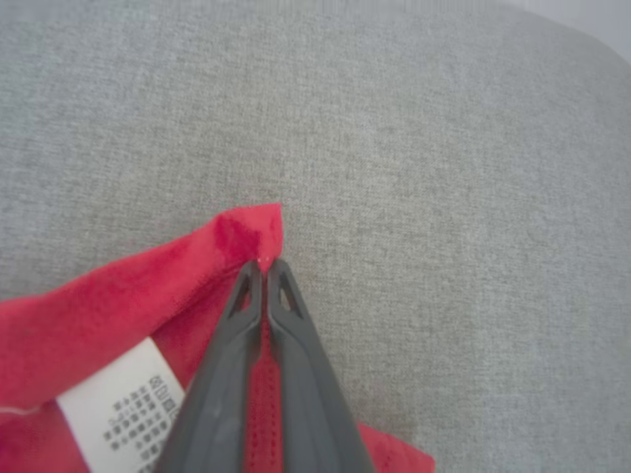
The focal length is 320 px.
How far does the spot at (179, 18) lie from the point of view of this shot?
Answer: 15.1 centimetres
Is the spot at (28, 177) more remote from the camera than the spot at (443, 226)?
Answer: no
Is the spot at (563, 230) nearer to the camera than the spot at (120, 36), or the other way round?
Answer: the spot at (120, 36)
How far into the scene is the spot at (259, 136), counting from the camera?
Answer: 14.0 centimetres
